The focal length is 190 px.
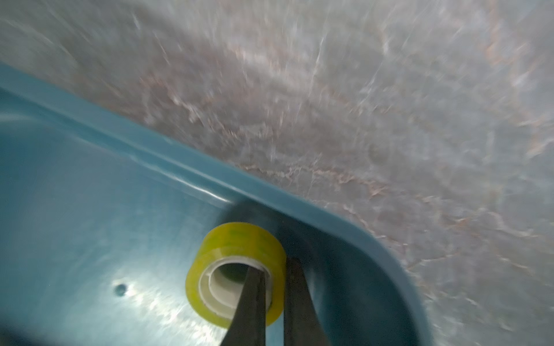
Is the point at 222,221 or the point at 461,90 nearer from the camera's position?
the point at 222,221

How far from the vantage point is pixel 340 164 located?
0.127 m

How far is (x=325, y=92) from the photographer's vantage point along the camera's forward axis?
12.8 centimetres

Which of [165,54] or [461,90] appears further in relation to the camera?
[461,90]

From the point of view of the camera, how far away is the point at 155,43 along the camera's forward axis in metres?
0.117

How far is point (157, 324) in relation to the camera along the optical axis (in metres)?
0.108

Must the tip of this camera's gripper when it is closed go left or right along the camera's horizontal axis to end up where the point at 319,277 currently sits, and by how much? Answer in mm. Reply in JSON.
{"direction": "right", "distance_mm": 28}

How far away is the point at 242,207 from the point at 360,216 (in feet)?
0.252

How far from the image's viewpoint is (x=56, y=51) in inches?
4.38

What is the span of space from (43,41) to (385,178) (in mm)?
221

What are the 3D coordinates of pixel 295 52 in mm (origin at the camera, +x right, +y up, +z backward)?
(14, 70, -127)

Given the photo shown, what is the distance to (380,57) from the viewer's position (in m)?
0.133

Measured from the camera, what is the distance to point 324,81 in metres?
0.128

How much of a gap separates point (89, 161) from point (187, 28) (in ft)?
0.302

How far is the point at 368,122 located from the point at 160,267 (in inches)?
5.99

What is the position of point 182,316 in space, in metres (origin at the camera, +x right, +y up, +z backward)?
(-0.051, -0.078, -0.109)

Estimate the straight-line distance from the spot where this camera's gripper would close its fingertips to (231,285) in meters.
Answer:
0.022

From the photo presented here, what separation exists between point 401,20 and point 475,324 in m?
0.203

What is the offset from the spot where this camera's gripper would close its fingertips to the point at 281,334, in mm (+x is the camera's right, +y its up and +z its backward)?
(5, -41, -19)

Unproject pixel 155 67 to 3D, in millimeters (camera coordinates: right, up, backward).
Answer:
(-71, 56, -117)

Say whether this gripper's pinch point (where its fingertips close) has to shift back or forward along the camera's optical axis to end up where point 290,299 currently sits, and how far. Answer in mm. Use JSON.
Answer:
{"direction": "back", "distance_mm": 26}

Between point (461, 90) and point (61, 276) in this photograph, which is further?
point (461, 90)

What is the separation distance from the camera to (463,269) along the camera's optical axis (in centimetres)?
13.4

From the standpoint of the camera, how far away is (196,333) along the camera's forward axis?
11.0 centimetres

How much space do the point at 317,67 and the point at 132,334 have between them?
183 mm
